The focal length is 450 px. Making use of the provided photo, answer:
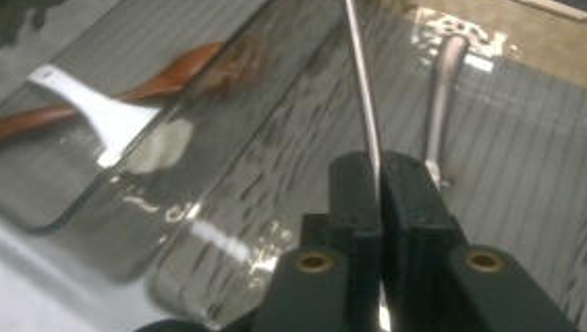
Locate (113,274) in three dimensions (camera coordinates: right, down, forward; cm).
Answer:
(-8.2, 5.0, 21.5)

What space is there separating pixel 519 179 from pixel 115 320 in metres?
0.22

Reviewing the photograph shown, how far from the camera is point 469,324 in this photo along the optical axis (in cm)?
6.0

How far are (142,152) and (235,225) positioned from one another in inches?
1.92

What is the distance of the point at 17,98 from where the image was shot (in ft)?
0.97

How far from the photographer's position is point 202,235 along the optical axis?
0.17m

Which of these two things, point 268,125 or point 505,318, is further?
point 268,125

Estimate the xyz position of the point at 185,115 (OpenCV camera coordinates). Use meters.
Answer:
(-0.046, -0.022, 0.201)

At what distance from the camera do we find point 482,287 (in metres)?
0.06

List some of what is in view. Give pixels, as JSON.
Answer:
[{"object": "thin metal utensil", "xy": [357, 42]}]

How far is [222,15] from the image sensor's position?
1.048 feet

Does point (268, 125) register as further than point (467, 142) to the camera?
No

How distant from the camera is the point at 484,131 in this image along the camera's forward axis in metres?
0.26

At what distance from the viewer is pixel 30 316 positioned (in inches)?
9.07

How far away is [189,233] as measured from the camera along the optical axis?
166 millimetres

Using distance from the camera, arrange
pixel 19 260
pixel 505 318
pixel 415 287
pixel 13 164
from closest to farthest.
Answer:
pixel 505 318 < pixel 415 287 < pixel 19 260 < pixel 13 164

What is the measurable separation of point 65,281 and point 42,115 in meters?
0.10
